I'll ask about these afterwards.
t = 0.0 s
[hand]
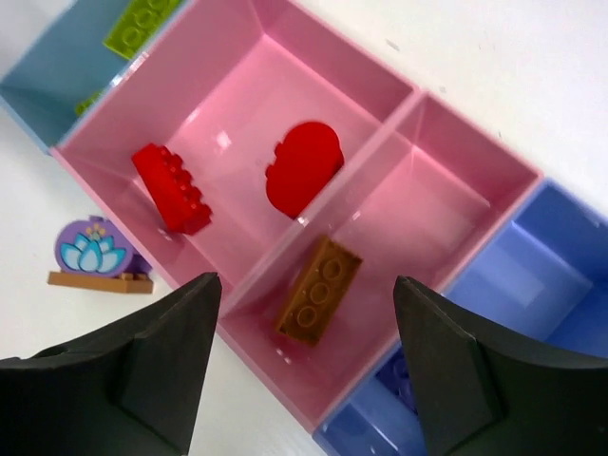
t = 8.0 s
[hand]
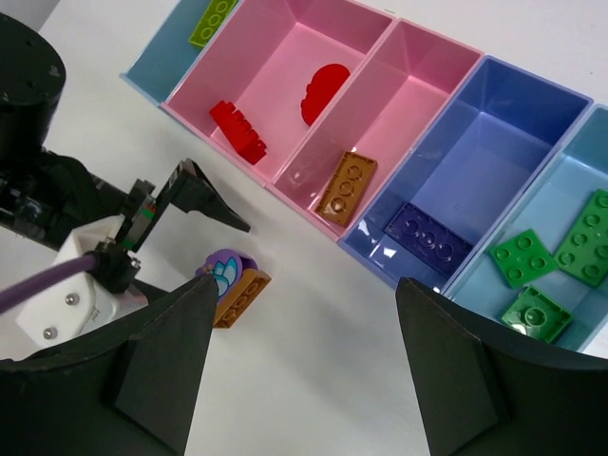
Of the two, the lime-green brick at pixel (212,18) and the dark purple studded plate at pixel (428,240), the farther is the lime-green brick.
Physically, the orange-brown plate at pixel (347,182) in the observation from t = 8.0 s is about 2.5 inches in length.
